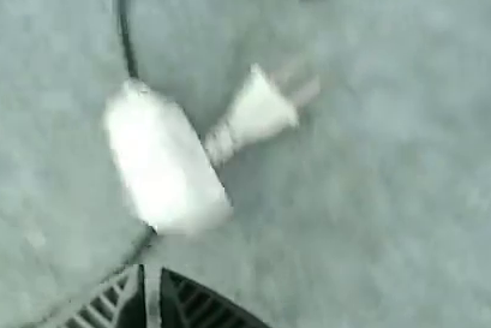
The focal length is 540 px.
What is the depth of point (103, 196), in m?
0.225
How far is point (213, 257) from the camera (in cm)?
21.6
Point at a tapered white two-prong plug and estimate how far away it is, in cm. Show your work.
Position in the image: (268, 102)
Edges: (238, 151), (298, 59)
Apparent size = sqrt((298 - 238)^2 + (151 - 59)^2) = 110 px
True size: about 4.6 cm
Depth = focal length * true size / apparent size = 540 * 4.6 / 110 = 22.6 cm
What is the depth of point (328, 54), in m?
0.224
